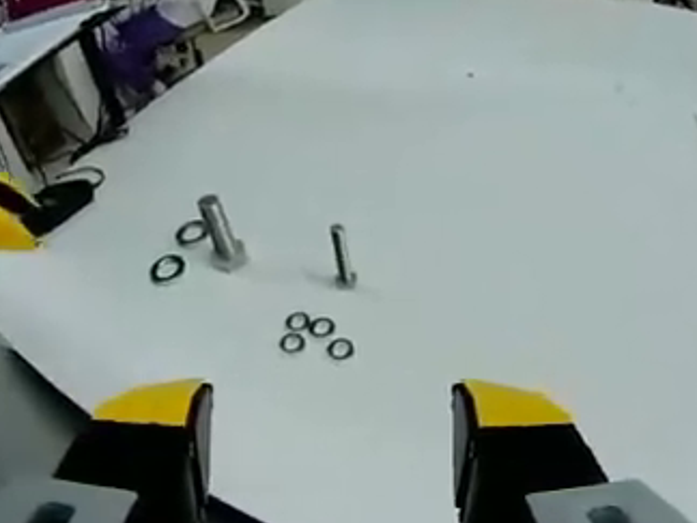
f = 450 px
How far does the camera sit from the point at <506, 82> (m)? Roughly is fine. 0.57 m.
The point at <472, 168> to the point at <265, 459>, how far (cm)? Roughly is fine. About 33 cm, straight-line.
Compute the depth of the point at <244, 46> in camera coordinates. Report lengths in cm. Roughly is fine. Around 81 cm.
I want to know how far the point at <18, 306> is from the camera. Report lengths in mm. I'd say 381 mm.
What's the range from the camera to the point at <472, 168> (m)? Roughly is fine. Approximately 0.45 m.
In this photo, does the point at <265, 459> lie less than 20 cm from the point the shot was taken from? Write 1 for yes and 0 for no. 0
